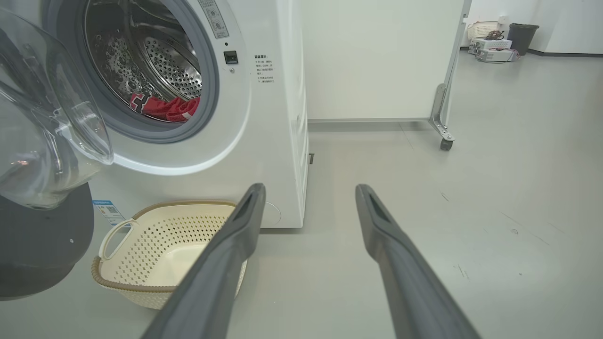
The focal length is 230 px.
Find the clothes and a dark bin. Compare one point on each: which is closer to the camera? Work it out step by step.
Clothes: at (169, 107), depth ≈ 52.5 cm
Dark bin: at (520, 36), depth ≈ 194.3 cm
Depths: 52.5 < 194.3
Closer: clothes
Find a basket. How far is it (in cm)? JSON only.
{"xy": [142, 235], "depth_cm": 53.5}
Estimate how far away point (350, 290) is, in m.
0.50
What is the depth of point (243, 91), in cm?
41.5
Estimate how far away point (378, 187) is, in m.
0.76
